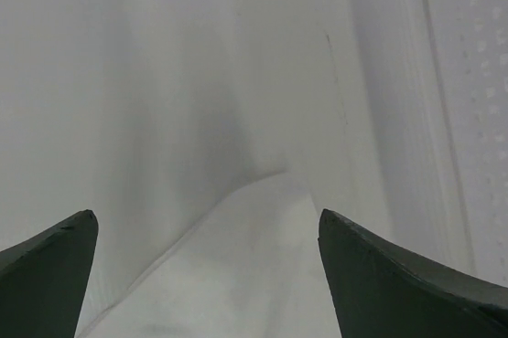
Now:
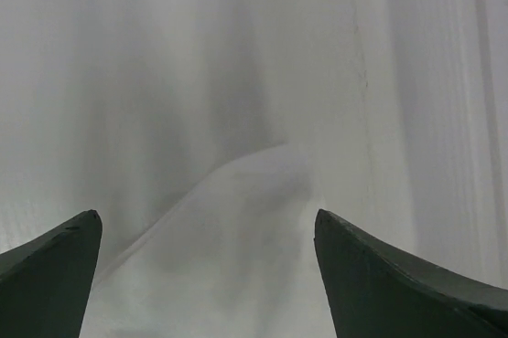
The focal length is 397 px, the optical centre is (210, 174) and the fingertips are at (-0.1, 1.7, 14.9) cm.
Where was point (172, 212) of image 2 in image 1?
[195, 228]
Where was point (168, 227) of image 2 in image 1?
[191, 240]
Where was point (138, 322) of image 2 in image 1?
[169, 319]
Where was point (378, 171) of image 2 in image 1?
[362, 193]
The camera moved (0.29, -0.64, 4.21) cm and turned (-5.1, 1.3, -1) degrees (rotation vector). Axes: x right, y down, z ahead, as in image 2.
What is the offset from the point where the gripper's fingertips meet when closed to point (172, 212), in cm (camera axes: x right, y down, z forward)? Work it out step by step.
Match in image 1: (195, 228)
Lens distortion: small
Corrected for the turn = (195, 228) rotated by (5.1, -1.3, 1) degrees = (185, 192)
Parallax in y = 192 - 212 = -20 px
Pixels from centre = 192 - 174 = 18 px
Depth = (focal length × move down - pixels from centre × move ahead) / parallax = (397 × (-0.64) - 18 × 4.21) / (-20) = (-254.08 - 75.78) / (-20) = -329.86 / (-20) = 16.5 cm
Right of the camera = (x - centre x) × depth / focal length = (172 - 210) × 16.5 / 397 = -1.6 cm
Down from the camera = (y - centre y) × depth / focal length = (212 - 174) × 16.5 / 397 = 1.6 cm
Offset = (right, down, depth) - fingertips = (-1.6, 1.6, 16.5) - (-0.1, 1.7, 14.9) = (-1.5, -0.1, 1.6) cm
Between the fingers? maybe
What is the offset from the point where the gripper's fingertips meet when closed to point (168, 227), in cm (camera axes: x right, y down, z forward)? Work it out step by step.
Match in image 1: (191, 240)
Lens distortion: small
Corrected for the turn = (191, 240) rotated by (5.1, -1.3, 1) degrees = (181, 204)
Parallax in y = 204 - 227 = -23 px
Pixels from centre = 204 - 174 = 30 px
Depth = (focal length × move down - pixels from centre × move ahead) / parallax = (397 × (-0.64) - 30 × 4.21) / (-23) = (-254.08 - 126.3) / (-23) = -380.38 / (-23) = 16.5 cm
Right of the camera = (x - centre x) × depth / focal length = (168 - 210) × 16.5 / 397 = -1.7 cm
Down from the camera = (y - centre y) × depth / focal length = (227 - 174) × 16.5 / 397 = 2.2 cm
Offset = (right, down, depth) - fingertips = (-1.7, 2.2, 16.5) - (-0.1, 1.7, 14.9) = (-1.6, 0.5, 1.6) cm
Between the fingers? maybe
